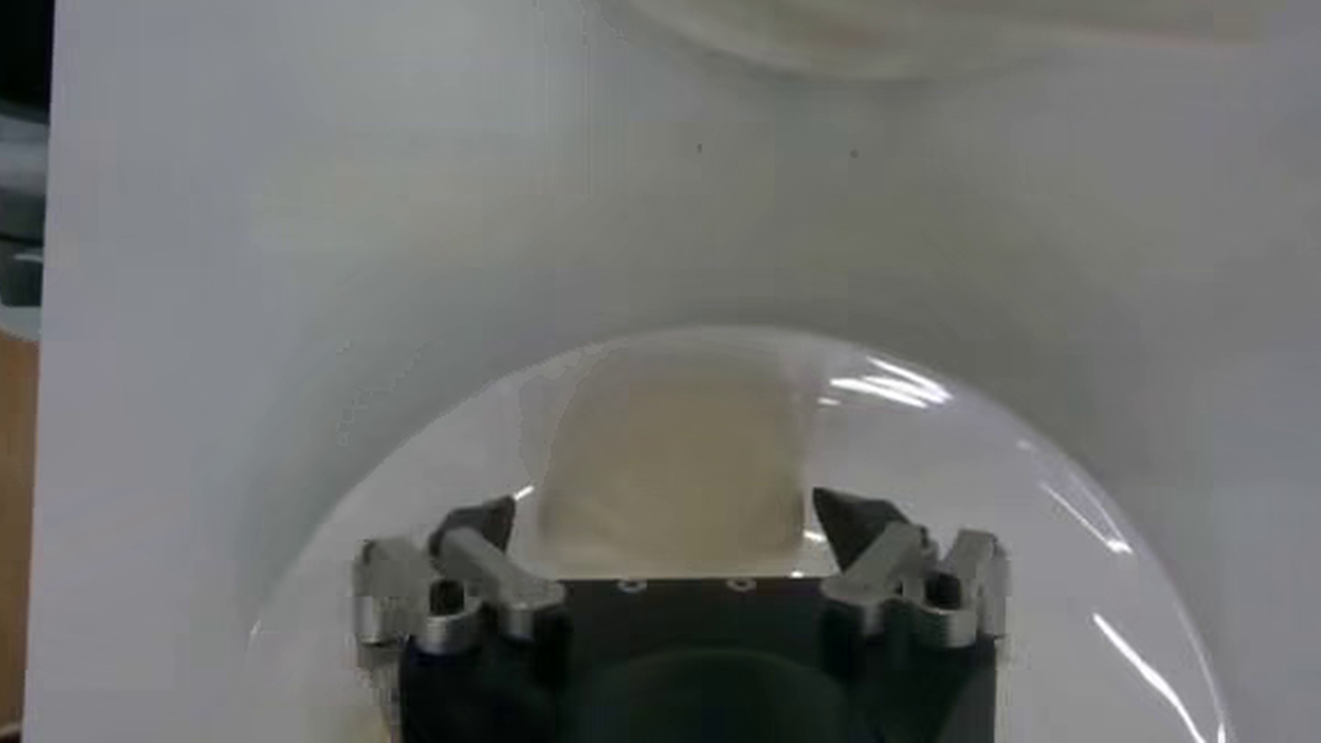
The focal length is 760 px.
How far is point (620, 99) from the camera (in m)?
0.253
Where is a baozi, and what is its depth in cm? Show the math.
Position in the image: (670, 451)
Edge pixels: (549, 460), (803, 460)
Size in pixels = 803 - 549 = 254 px
True size: about 7.9 cm
Depth = focal length * true size / size in pixels = 760 * 7.9 / 254 = 23.6 cm
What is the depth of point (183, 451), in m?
0.251
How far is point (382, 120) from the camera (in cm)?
25.3
